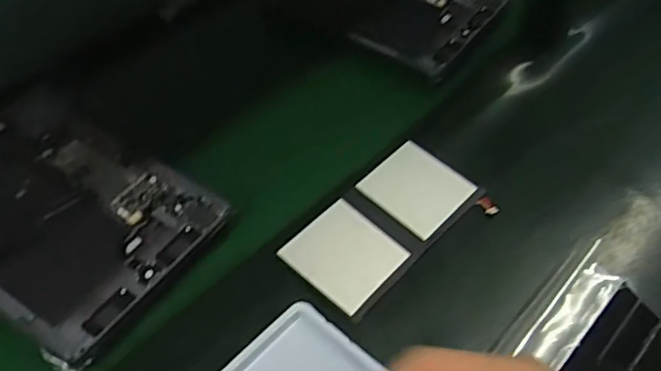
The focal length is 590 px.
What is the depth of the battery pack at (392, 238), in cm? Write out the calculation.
Edges: (314, 287), (445, 163)
Real span ~ 15.4 cm
Span in pixels = sqrt((445 - 314)**2 + (287 - 163)**2) = 180 px
Depth = focal length * real span / span in pixels = 590 * 15.4 / 180 = 50.5 cm
